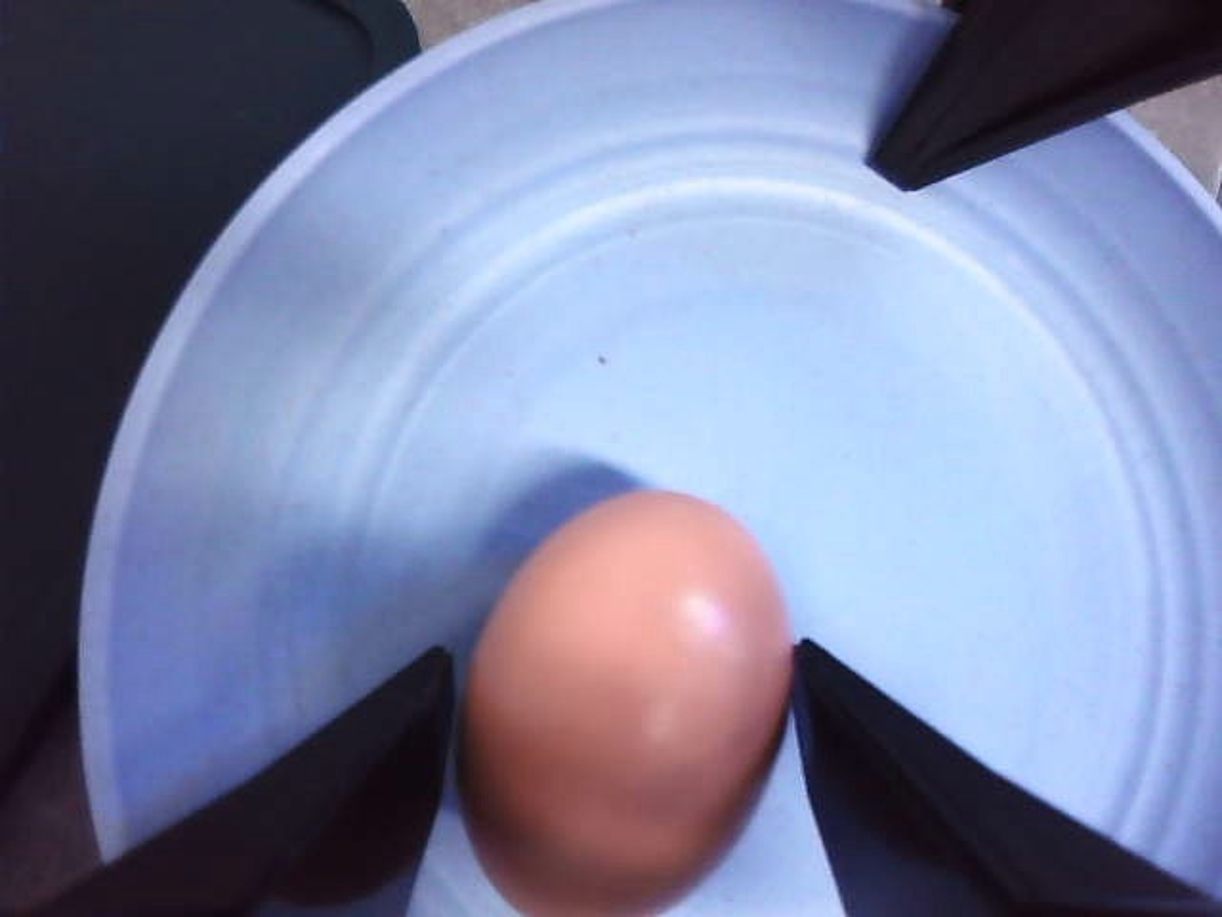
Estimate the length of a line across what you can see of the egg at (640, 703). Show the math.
True size ≈ 4.3 cm
Endpoints: (463, 703), (787, 703)
Size in the image = 787 − 463 = 324 px
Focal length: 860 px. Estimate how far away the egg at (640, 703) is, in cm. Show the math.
Distance from the camera = focal length × true size ÷ size in the image = 860 × 4.3 ÷ 324 = 11.4 cm
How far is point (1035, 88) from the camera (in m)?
0.13
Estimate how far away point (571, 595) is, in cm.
11.3
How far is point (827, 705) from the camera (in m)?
0.11
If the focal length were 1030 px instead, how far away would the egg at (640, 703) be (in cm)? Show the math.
Distance from the camera = focal length × true size ÷ size in the image = 1030 × 4.3 ÷ 324 = 13.7 cm
